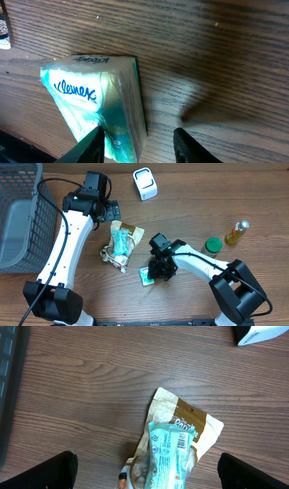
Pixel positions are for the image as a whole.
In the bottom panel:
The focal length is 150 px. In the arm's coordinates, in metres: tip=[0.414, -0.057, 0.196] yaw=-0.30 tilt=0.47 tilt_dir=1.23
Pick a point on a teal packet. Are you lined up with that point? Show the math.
Teal packet: at (174, 453)
Where the gripper would land: (142, 426)
Error right in the picture: about 0.051 m
Error up in the picture: about -0.037 m
Picture right, in the arm's axes = (cos(yaw), sin(yaw)) = (cos(-0.30), sin(-0.30)) = (0.955, -0.296)
Picture up, in the arm's axes = (-sin(yaw), cos(yaw)) = (0.296, 0.955)
Move = error right * picture right + error up * picture up = 0.051 * (0.955, -0.296) + (-0.037) * (0.296, 0.955) = (0.038, -0.050) m
New position = tip + move = (0.414, -0.057) + (0.038, -0.050) = (0.452, -0.107) m
Length of the move = sqrt(0.038^2 + (-0.050)^2) = 0.063 m
Lined up (within 0.02 m)? 0.063 >= 0.02, so no
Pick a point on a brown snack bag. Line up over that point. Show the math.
Brown snack bag: at (190, 416)
Where the gripper would land: (142, 426)
Error right in the picture: about 0.087 m
Error up in the picture: about 0.022 m
Picture right, in the arm's axes = (cos(yaw), sin(yaw)) = (cos(-0.30), sin(-0.30)) = (0.955, -0.296)
Picture up, in the arm's axes = (-sin(yaw), cos(yaw)) = (0.296, 0.955)
Move = error right * picture right + error up * picture up = 0.087 * (0.955, -0.296) + 0.022 * (0.296, 0.955) = (0.090, -0.005) m
New position = tip + move = (0.414, -0.057) + (0.090, -0.005) = (0.504, -0.062) m
Length of the move = sqrt(0.090^2 + (-0.005)^2) = 0.090 m
Lined up to begin with (within 0.02 m)? 0.090 >= 0.02, so no
